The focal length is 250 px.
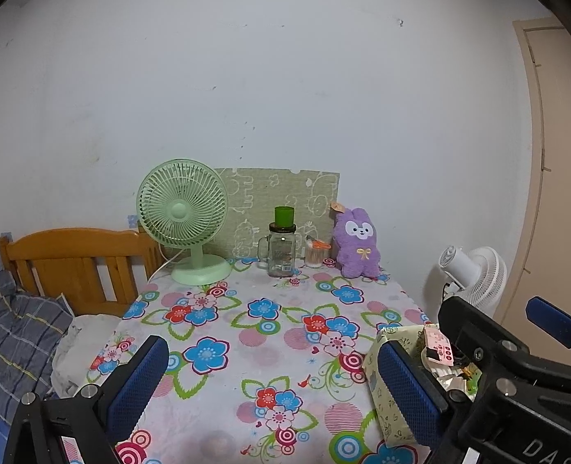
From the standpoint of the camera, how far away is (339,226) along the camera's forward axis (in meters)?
0.75

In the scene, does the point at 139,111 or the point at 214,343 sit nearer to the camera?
the point at 214,343

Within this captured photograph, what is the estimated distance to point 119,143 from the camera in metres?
0.65

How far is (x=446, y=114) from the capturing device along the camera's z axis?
2.407ft

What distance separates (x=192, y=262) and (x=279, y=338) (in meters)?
0.35

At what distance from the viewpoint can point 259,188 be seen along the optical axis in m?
0.76

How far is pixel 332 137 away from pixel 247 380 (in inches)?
26.90

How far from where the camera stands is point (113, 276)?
74.1 centimetres

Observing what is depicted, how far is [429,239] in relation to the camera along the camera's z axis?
86.9cm

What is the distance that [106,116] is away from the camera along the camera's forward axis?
2.012ft

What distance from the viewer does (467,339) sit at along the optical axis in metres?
0.07

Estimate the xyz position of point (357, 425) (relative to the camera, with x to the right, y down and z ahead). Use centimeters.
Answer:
(10.6, 26.0, 26.2)

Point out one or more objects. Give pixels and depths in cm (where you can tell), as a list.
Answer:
- green cup (284, 217): 65.5 cm
- small cup (314, 254): 74.6 cm
- purple plush rabbit (357, 244): 70.6 cm
- yellow patterned box (374, 373)
- green desk fan (183, 225): 53.2 cm

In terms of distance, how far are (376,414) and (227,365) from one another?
0.25 metres

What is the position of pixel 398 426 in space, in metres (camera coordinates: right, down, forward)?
(0.138, 0.219, 0.207)

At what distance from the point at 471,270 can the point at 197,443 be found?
92.3 cm

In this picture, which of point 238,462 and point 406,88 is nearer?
point 238,462

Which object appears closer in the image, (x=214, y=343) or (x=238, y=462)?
(x=238, y=462)
